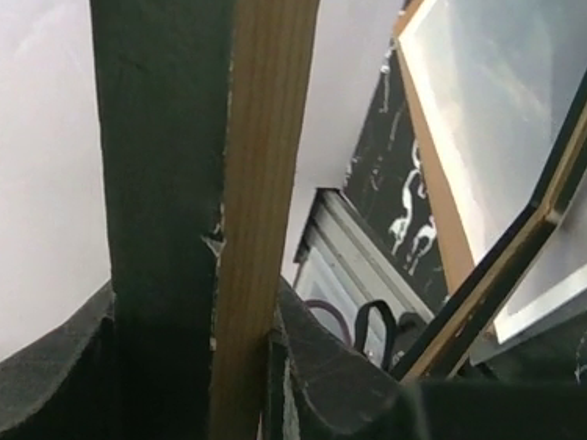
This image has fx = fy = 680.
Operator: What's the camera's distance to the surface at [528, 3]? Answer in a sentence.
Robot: In this image, the depth of the surface at [528, 3] is roughly 47.9 centimetres.
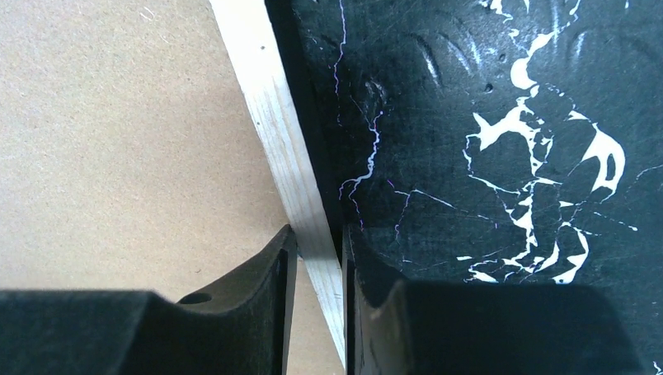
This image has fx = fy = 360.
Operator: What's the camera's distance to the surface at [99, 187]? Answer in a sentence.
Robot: In this image, the depth of the surface at [99, 187] is roughly 15.5 centimetres.
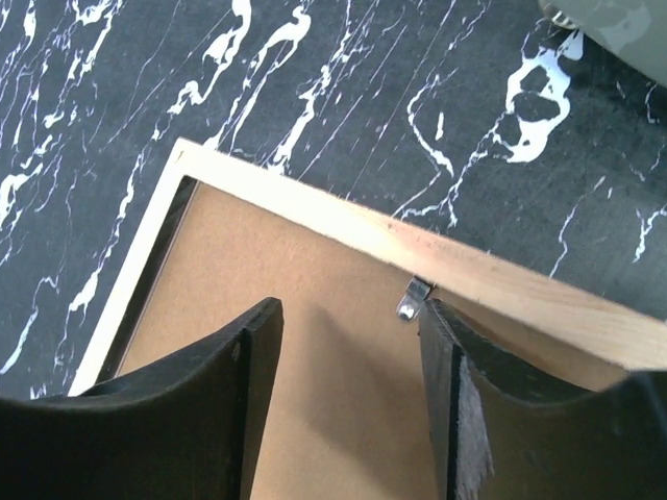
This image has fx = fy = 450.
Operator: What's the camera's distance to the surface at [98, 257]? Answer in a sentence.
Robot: In this image, the depth of the surface at [98, 257] is roughly 26.8 centimetres.
